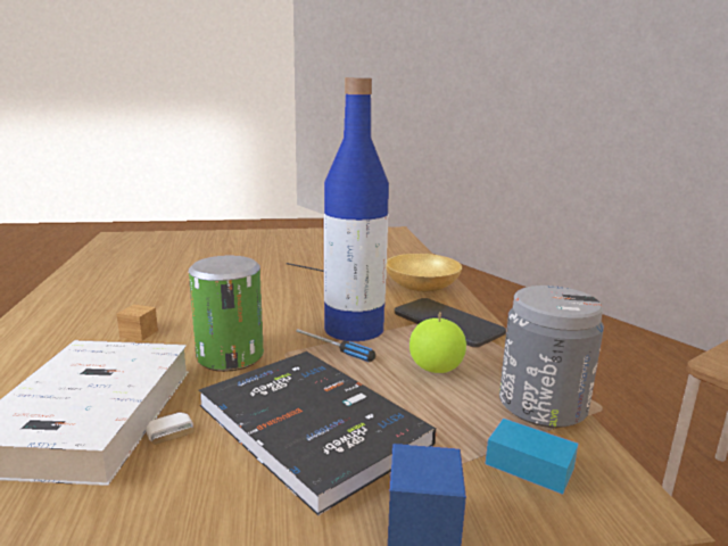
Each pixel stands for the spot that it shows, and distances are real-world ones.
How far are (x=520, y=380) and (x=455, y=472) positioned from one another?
15.7 cm

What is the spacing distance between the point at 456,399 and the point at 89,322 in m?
0.473

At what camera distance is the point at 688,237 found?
254.1 centimetres

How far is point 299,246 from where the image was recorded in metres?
1.048

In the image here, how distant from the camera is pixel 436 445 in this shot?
18.42 inches

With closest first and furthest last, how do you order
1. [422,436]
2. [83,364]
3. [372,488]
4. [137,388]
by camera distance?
1. [372,488]
2. [422,436]
3. [137,388]
4. [83,364]

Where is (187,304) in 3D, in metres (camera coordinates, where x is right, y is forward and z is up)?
(-0.247, 0.758, -0.044)

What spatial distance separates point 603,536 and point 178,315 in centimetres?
55.2

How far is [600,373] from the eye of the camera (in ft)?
7.650

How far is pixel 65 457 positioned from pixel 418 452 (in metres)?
0.264

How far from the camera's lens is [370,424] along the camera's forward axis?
0.464m

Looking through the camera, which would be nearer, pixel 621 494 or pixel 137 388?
pixel 621 494

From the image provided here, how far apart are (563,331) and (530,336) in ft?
0.090

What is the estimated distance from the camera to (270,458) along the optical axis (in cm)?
43.0

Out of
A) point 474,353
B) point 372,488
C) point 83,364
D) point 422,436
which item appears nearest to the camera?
point 372,488

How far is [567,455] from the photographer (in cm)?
42.1

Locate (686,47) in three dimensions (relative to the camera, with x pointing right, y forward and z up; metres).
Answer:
(1.434, 2.411, 1.004)

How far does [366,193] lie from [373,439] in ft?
0.896

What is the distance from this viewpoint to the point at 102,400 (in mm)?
465

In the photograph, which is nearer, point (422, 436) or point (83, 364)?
point (422, 436)

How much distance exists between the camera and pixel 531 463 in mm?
421

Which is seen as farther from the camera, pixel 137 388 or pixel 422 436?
pixel 137 388

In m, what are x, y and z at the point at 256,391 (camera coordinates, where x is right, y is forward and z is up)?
(-0.101, 0.510, -0.112)
